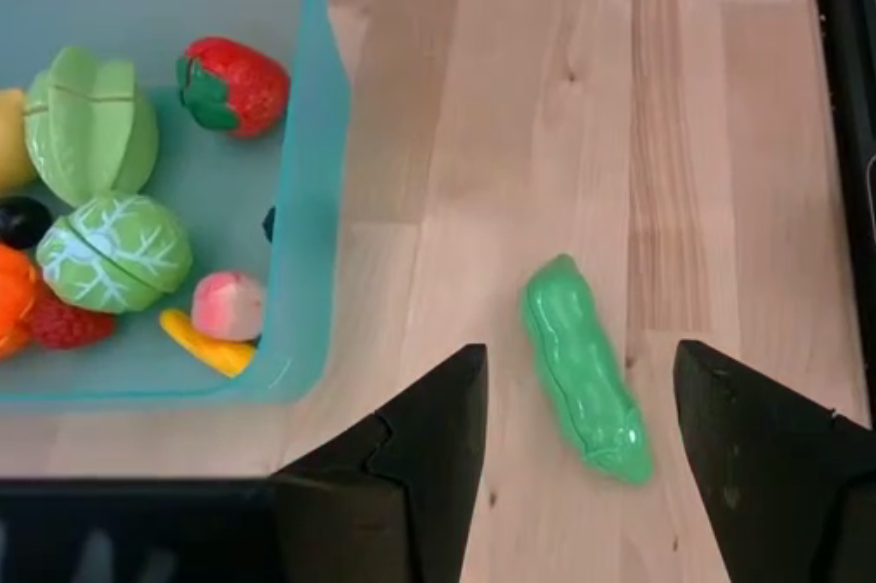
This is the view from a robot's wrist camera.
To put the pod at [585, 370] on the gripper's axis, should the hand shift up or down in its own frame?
down

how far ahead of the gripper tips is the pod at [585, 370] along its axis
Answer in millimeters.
77 millimeters

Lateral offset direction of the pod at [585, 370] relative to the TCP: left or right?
right

